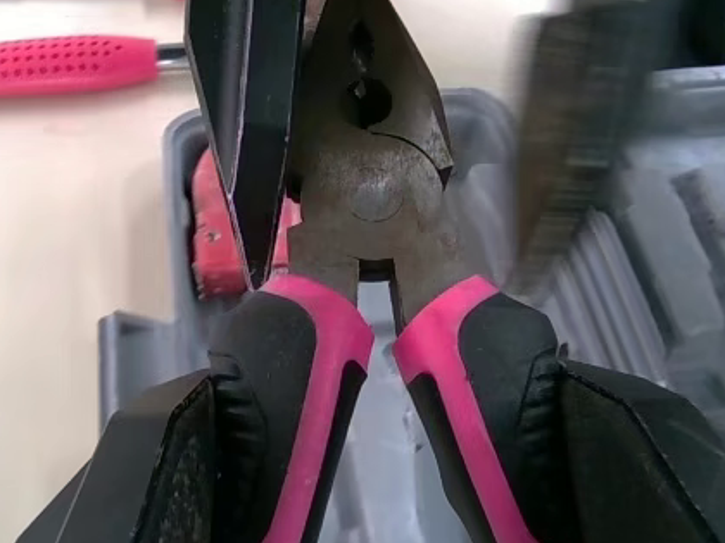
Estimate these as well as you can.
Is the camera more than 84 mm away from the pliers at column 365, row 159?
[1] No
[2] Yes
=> [2]
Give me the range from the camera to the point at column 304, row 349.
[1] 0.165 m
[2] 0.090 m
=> [2]
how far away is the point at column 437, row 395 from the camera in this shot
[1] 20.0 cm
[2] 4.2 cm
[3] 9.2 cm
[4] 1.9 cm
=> [3]
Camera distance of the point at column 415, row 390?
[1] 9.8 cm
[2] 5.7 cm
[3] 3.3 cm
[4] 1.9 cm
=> [1]
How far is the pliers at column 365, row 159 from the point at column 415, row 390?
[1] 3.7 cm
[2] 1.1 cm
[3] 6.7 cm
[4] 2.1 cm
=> [1]
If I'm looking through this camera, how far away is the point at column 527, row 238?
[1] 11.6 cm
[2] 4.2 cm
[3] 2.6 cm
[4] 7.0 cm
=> [1]
